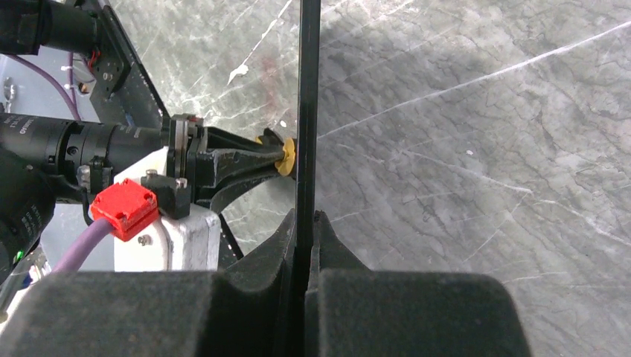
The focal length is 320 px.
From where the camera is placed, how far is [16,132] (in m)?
0.189

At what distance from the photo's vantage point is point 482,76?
0.225 m

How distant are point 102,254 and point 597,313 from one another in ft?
2.085

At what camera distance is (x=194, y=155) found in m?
0.192

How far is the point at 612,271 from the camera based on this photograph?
196 mm

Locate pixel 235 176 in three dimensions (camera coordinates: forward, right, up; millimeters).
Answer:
(241, -64, 0)

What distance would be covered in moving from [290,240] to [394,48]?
0.207 metres

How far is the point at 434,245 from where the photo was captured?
251 mm

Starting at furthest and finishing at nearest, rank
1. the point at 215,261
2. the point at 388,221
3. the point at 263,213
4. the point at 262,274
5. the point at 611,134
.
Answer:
1. the point at 263,213
2. the point at 388,221
3. the point at 611,134
4. the point at 215,261
5. the point at 262,274

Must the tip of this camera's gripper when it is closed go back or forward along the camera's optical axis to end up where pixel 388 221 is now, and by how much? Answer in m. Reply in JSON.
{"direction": "forward", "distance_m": 0.120}

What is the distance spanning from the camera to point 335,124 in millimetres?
289

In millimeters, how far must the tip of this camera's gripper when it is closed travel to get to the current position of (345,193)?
142

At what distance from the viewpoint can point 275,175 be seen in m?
0.285

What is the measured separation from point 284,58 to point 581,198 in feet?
0.856

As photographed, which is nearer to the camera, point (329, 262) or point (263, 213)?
point (329, 262)

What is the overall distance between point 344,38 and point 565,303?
10.05 inches

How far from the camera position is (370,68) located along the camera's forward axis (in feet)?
0.877

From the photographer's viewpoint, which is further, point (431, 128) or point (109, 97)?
point (109, 97)

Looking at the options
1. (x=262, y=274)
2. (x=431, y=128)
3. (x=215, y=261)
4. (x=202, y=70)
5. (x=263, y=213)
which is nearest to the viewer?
(x=262, y=274)

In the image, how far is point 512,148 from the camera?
0.219 meters

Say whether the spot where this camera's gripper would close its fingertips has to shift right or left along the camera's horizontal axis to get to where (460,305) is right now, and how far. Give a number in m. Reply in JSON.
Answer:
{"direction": "right", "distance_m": 0.019}

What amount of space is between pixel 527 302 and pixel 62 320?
0.865ft

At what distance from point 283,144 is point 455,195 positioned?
0.522 feet

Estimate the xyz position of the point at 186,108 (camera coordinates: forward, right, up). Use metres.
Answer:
(0.395, -0.166, 0.083)

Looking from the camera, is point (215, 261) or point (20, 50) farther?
point (20, 50)

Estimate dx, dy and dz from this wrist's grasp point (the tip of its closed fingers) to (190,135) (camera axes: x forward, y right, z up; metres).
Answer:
(0.050, -0.075, 0.044)

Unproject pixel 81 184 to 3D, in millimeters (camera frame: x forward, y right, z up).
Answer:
(200, -150, -5)
